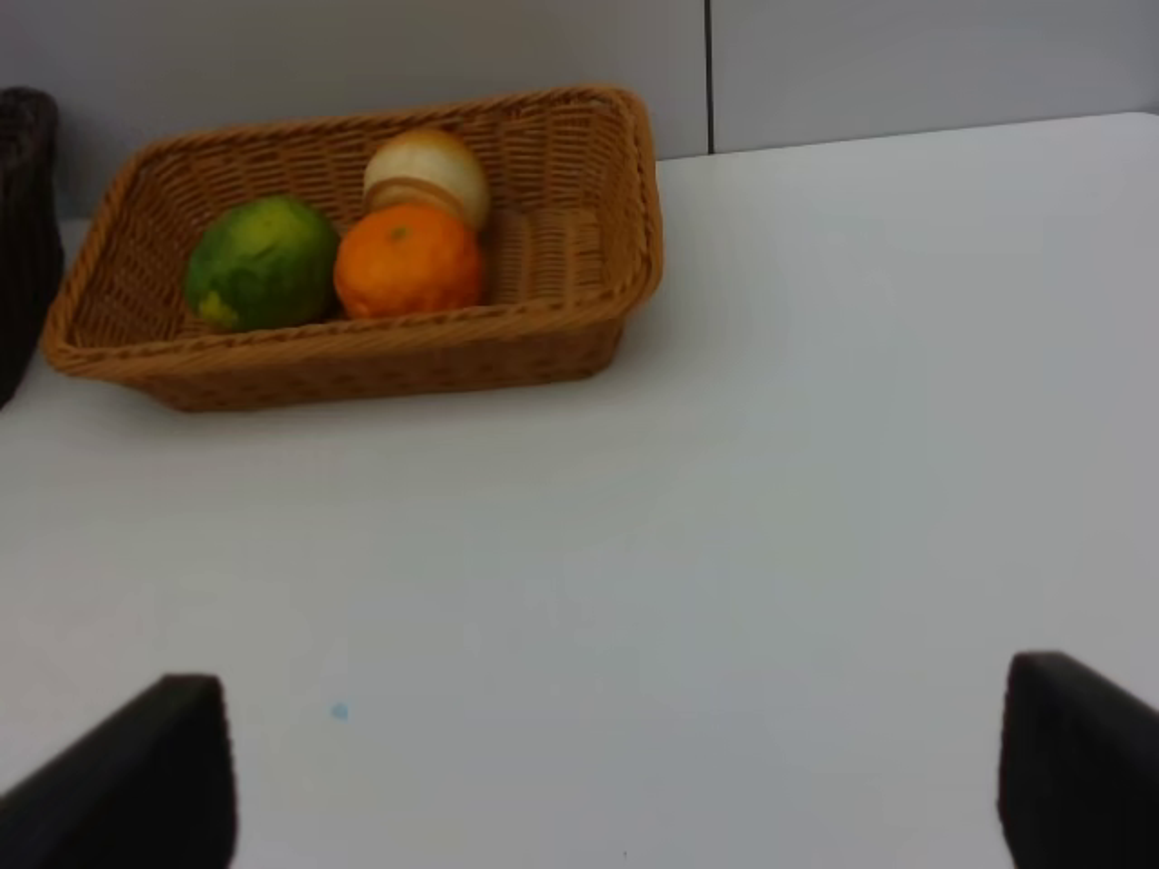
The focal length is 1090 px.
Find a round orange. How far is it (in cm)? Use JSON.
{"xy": [408, 257], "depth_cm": 53.0}
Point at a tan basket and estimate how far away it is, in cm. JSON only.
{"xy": [573, 245], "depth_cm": 62.0}
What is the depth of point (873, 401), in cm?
51.9
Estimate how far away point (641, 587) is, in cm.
45.7
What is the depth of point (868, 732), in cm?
40.1
